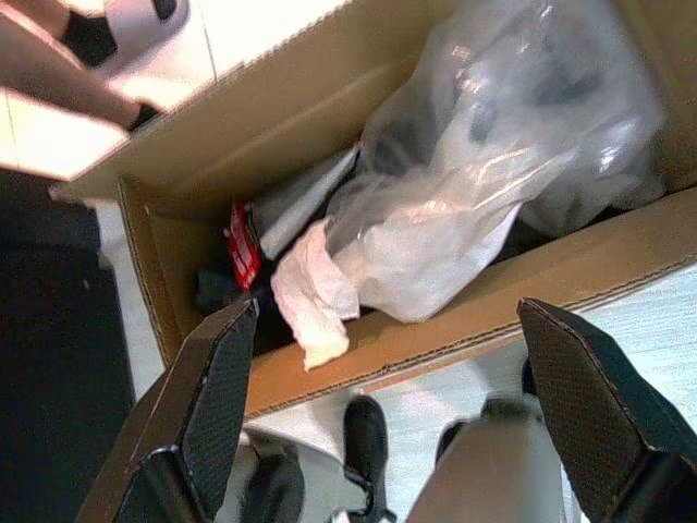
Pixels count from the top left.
| Euclidean distance pixel (651, 475) to the crumpled white paper at (310, 293) | 258 mm |
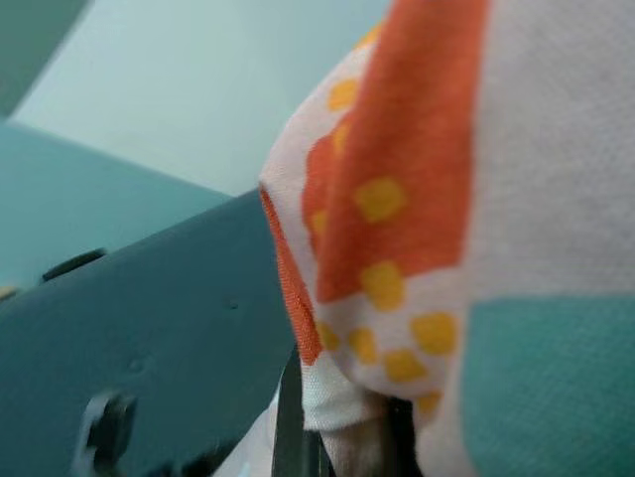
| Euclidean distance pixel (572, 299) to pixel (539, 350) | 6 mm |
